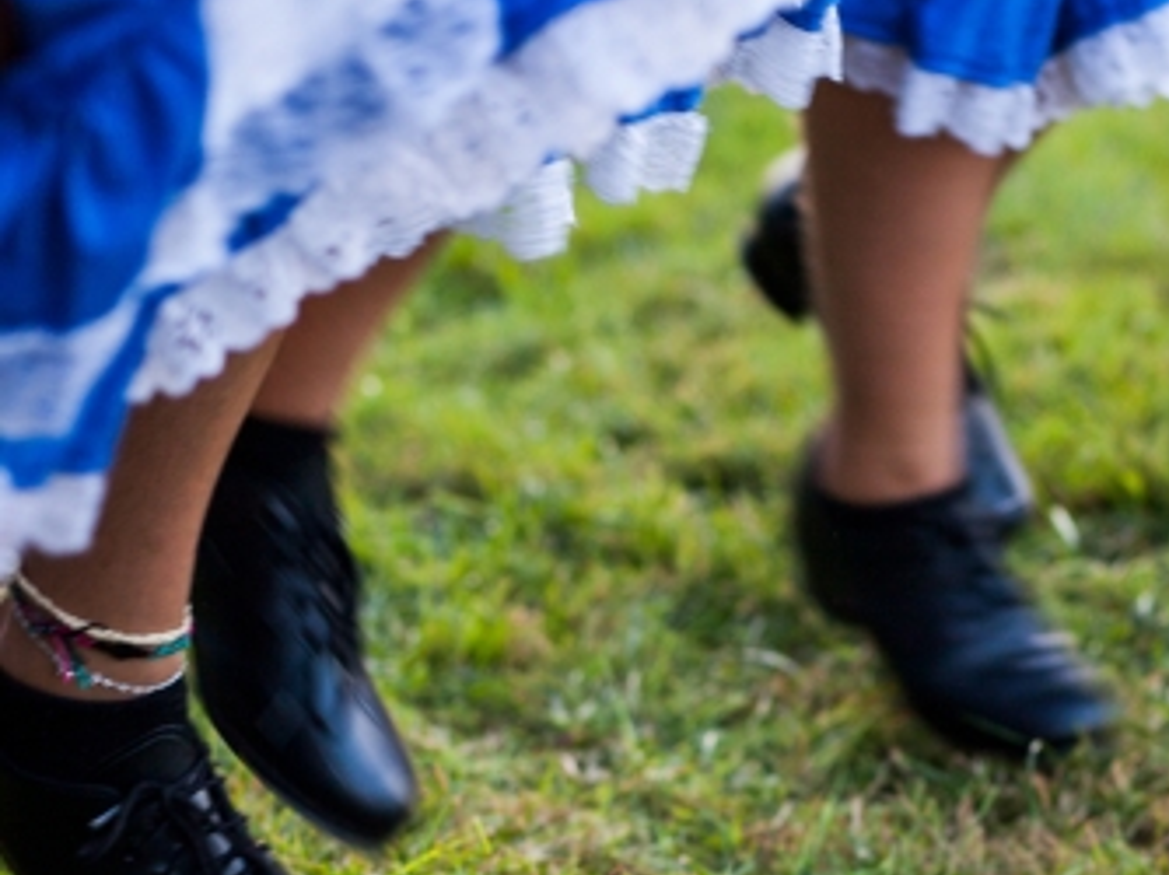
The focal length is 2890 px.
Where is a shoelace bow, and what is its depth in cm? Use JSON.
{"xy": [204, 845], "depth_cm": 136.4}
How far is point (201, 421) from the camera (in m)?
1.27
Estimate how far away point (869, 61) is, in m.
1.54
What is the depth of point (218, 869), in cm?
136.7
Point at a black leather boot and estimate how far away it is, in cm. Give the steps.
Location: (295, 642)
Endpoints: (246, 425), (355, 845)
Apparent span = sqrt((355 - 246)^2 + (845 - 425)^2) = 434 px
Real span: about 21.6 cm
Distance from the camera = focal length * real span / apparent span = 2890 * 21.6 / 434 = 143.8 cm
